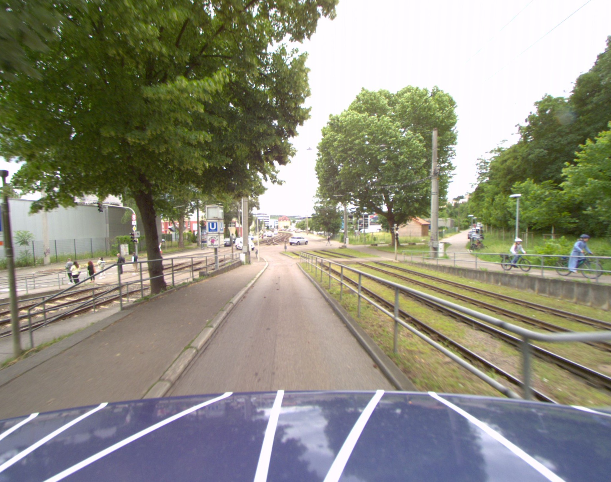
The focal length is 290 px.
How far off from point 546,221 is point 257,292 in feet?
71.8

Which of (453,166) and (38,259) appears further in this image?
(453,166)

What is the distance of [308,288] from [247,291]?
7.58 feet

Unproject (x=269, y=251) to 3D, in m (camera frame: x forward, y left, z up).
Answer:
(41.50, 5.30, -1.50)

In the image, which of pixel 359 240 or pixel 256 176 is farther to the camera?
pixel 359 240

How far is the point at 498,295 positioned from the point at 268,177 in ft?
35.7

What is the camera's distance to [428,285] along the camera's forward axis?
15546 mm

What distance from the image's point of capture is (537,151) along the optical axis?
36.9m

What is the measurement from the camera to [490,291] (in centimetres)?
1380

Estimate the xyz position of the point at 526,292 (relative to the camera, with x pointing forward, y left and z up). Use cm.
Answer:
(1301, -908, -213)

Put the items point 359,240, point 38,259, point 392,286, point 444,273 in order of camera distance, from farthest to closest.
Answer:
point 359,240 → point 38,259 → point 444,273 → point 392,286

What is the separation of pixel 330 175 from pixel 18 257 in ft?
124

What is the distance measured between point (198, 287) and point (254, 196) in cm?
389

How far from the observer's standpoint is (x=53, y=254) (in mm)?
31340

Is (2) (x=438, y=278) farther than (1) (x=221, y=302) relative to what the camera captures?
Yes

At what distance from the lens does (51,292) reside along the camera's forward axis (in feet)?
50.7

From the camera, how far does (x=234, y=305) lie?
7335 millimetres

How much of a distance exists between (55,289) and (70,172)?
1590 centimetres

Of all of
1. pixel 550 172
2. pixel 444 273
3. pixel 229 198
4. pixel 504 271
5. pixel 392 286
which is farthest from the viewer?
pixel 550 172

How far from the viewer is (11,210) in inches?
1104

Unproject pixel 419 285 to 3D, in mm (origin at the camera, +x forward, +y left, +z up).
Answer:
(15625, -5732, -2287)

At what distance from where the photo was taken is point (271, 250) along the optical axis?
141 feet

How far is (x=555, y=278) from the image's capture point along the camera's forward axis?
12773 mm
